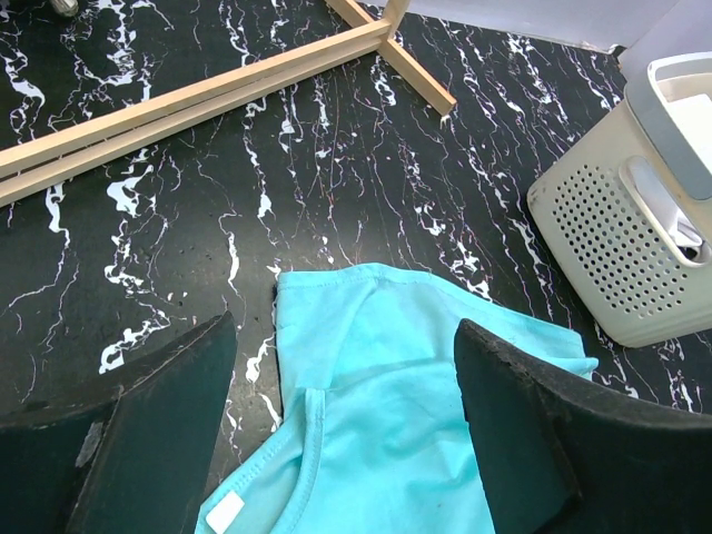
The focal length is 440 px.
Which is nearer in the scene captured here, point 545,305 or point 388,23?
point 545,305

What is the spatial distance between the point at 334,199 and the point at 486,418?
1.215 ft

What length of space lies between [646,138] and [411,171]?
0.766 feet

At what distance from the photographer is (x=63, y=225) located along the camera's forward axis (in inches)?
14.02

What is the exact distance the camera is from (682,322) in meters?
0.428

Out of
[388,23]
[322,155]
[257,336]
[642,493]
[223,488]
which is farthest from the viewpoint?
[388,23]

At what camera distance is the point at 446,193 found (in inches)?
20.50

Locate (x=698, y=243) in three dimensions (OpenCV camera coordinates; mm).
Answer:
(354, -27, 435)

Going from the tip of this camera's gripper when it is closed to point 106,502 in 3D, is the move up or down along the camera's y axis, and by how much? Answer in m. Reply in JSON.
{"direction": "down", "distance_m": 0.020}

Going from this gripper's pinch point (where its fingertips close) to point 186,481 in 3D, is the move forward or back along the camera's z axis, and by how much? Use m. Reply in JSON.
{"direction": "back", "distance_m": 0.044}

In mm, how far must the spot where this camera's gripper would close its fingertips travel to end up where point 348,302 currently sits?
237

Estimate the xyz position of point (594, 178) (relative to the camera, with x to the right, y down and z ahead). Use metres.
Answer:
(0.258, -0.096, 0.452)

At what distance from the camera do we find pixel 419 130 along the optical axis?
55.4 centimetres

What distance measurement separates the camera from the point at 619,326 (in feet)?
1.578

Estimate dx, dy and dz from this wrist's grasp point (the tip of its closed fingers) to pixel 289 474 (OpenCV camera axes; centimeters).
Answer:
(-4.1, 13.3, 17.2)

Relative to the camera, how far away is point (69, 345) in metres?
0.321

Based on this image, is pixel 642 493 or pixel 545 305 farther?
pixel 545 305

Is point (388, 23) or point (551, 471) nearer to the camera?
point (551, 471)

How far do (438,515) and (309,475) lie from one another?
0.334ft

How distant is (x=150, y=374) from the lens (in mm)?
93

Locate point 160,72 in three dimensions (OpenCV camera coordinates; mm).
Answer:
(-198, -208, 457)

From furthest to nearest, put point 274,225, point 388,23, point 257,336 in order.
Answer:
point 388,23 → point 274,225 → point 257,336

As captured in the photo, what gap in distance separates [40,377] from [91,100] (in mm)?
264

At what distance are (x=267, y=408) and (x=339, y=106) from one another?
35.9 centimetres

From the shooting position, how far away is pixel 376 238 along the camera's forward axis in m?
0.457

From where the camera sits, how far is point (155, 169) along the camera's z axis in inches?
15.96

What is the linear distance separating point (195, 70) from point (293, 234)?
22.1 centimetres
